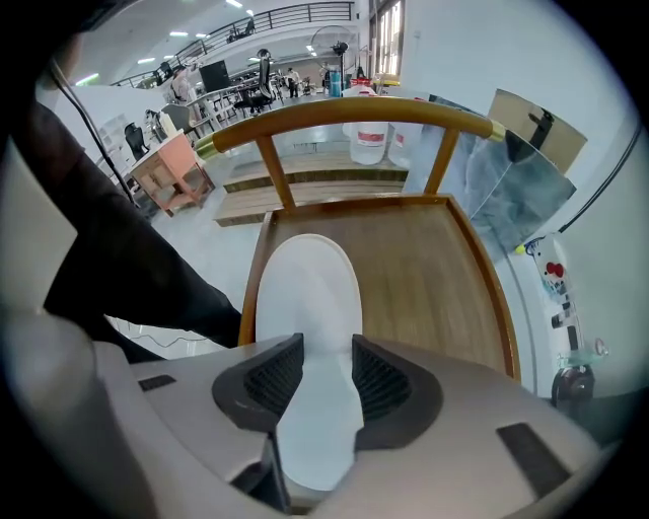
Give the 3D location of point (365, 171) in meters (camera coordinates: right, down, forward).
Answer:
(0.318, -0.738, 1.140)

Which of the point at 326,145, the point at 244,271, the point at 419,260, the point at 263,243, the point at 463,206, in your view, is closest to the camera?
the point at 419,260

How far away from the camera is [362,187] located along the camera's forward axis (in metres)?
1.17

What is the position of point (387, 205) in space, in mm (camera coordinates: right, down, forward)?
(92, -85, 216)

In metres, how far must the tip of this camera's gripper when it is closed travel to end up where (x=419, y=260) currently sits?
0.15

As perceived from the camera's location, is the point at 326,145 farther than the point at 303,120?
Yes

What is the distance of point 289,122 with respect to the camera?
127 millimetres

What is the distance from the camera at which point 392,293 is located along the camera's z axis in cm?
16.0

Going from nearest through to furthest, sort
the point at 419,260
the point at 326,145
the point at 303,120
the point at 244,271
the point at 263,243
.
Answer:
1. the point at 303,120
2. the point at 419,260
3. the point at 263,243
4. the point at 244,271
5. the point at 326,145

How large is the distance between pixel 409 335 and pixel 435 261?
0.10 m

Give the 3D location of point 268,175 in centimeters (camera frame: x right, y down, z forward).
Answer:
(-49.0, -70.9, 113.0)

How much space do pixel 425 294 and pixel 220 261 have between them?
1240mm

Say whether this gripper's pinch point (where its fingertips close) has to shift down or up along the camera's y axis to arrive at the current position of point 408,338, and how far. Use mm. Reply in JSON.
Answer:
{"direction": "down", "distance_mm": 26}

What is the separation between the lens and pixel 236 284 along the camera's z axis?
0.92 m

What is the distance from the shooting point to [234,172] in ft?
4.03

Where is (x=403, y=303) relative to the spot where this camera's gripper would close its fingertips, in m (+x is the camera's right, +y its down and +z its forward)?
(0.090, -0.006, 0.047)

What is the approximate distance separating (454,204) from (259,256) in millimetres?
300

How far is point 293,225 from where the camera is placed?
0.22 metres

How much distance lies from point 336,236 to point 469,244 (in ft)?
0.63

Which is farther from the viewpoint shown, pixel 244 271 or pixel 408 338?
pixel 244 271

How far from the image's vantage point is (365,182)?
1189 millimetres

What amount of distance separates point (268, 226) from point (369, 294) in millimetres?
164

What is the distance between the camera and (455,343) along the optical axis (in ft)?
0.40

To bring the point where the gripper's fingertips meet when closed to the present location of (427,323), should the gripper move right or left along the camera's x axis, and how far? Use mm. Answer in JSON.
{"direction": "right", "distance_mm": 113}

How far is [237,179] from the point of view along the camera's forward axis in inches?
45.57

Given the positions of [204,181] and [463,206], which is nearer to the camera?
[463,206]

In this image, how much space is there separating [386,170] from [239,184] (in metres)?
1.27
